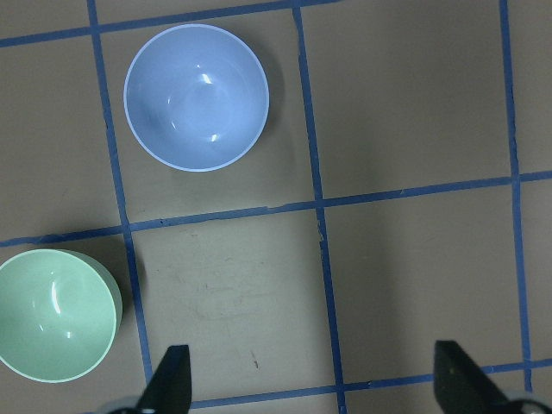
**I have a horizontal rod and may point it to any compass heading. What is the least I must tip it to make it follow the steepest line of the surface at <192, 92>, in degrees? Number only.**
6

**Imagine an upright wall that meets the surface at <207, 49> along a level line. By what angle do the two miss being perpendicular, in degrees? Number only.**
61

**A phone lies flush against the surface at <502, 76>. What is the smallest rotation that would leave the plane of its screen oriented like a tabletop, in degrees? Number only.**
0

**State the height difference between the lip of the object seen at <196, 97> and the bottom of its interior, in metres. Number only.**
0.059

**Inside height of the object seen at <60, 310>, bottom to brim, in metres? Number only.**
0.062

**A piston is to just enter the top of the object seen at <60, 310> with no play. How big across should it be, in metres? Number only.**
0.143

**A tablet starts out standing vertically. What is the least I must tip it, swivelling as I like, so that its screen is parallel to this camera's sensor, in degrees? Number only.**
85

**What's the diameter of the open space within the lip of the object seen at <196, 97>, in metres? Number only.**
0.141

